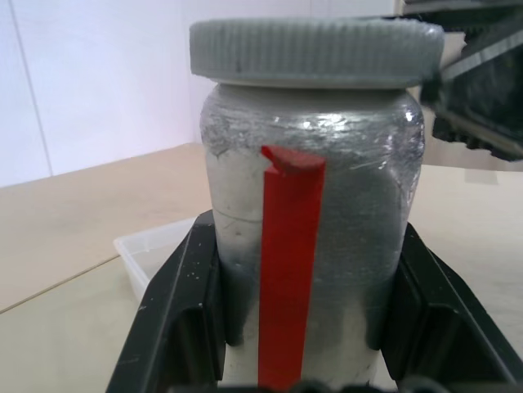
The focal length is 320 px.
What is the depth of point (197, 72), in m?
0.061
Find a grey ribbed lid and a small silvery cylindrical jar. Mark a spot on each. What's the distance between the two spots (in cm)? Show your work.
Grey ribbed lid: at (382, 53), depth ≈ 5.3 cm
Small silvery cylindrical jar: at (302, 106), depth ≈ 5.6 cm
Difference across the image ≈ 1.5 cm
Depth difference = 5.6 - 5.3 = 0.3 cm
Distance = √(difference across the image² + depth difference²) = √(1.5² + 0.3²) = 1.5 cm
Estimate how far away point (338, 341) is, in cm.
6.8
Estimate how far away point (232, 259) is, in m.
0.066
